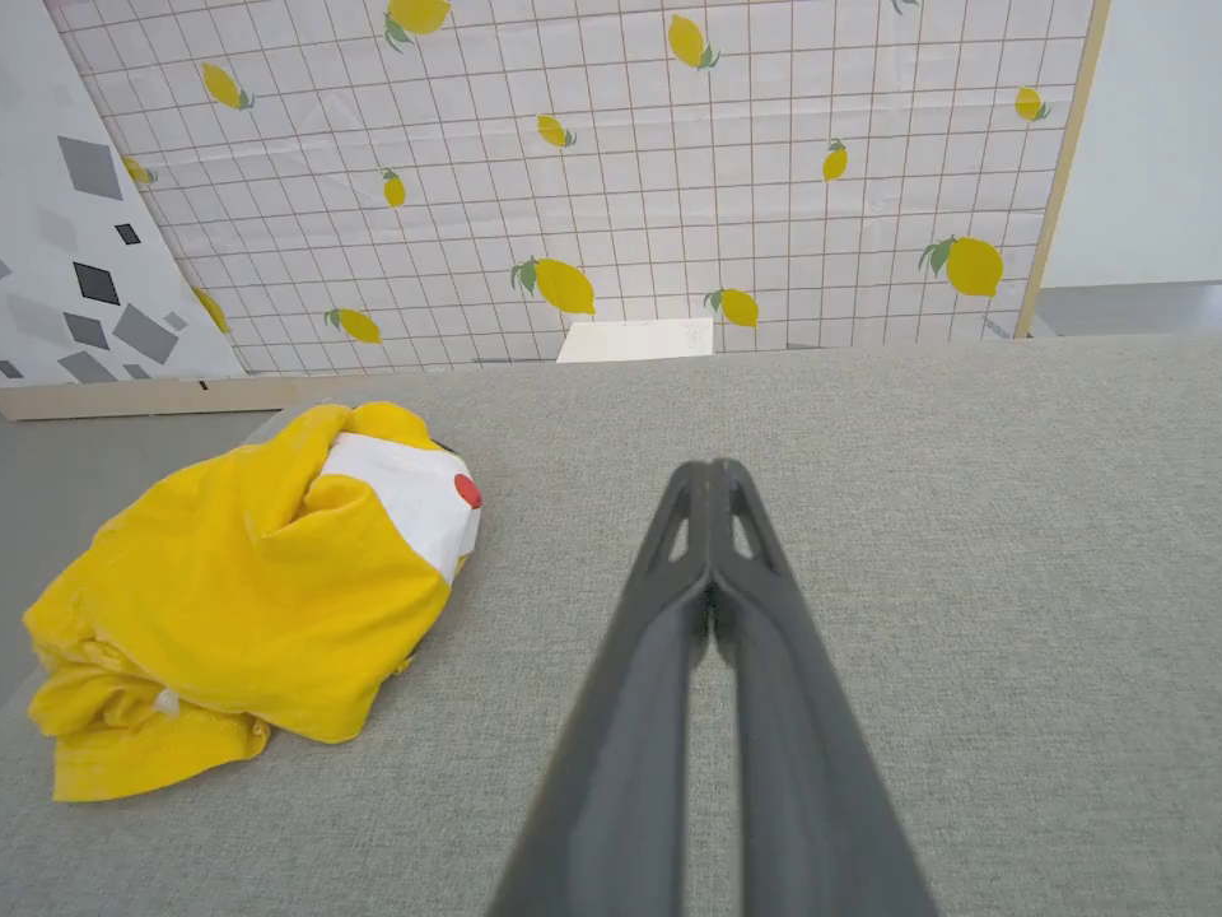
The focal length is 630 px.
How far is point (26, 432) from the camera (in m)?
1.111
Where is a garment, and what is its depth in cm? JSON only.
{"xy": [243, 597], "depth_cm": 22.4}
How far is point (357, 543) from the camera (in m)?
0.225
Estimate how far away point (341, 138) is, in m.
0.800
